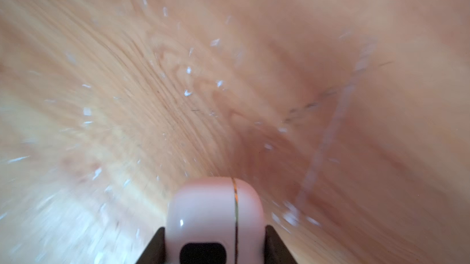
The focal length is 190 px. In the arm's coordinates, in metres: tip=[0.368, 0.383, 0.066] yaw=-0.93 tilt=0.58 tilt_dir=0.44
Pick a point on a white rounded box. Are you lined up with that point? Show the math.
White rounded box: at (215, 213)
Where the gripper would land: (213, 236)
Offset right in the picture ≈ -0.002 m
Offset up in the picture ≈ 0.016 m
Picture right, in the arm's axes = (cos(yaw), sin(yaw)) = (cos(-0.93), sin(-0.93)) = (0.598, -0.802)
Picture up, in the arm's axes = (-sin(yaw), cos(yaw)) = (0.802, 0.598)
Move = offset right * picture right + offset up * picture up = -0.002 * (0.598, -0.802) + 0.016 * (0.802, 0.598) = (0.012, 0.011) m
Goal = tip + move = (0.368, 0.383) + (0.012, 0.011) = (0.380, 0.394) m
Length of the move = sqrt(0.012^2 + 0.011^2) = 0.016 m
Lined up (within 0.02 m)? 0.016 < 0.02, so yes
